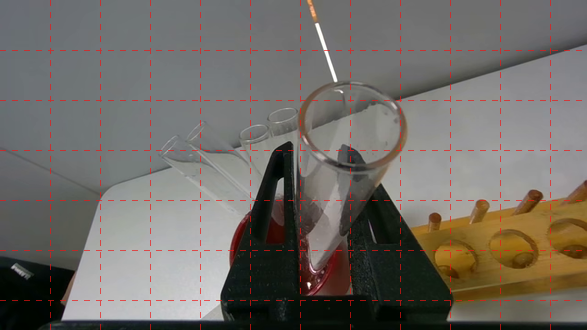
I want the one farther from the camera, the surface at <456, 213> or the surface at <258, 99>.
The surface at <258, 99>.

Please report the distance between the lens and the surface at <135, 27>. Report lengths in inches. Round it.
Approx. 10 inches.

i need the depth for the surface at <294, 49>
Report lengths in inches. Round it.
Approx. 11 inches.

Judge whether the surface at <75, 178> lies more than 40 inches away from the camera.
No.

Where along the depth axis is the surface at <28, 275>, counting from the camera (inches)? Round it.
Approx. 31 inches.

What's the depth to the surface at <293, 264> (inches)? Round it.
Approx. 3 inches.

